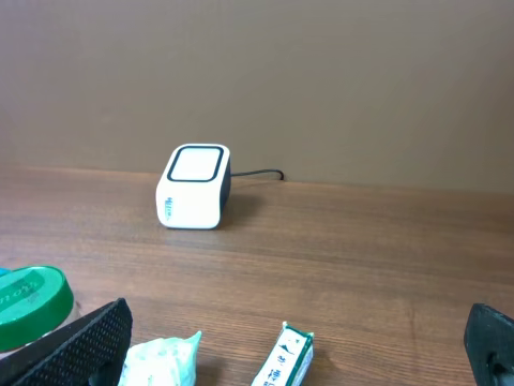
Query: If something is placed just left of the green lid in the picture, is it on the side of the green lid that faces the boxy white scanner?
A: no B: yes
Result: A
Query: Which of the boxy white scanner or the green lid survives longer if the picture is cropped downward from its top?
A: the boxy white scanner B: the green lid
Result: B
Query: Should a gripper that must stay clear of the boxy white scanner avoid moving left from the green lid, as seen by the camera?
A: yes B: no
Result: B
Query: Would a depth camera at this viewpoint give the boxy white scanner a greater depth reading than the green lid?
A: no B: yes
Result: B
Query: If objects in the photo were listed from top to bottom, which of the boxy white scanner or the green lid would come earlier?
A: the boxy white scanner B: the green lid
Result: A
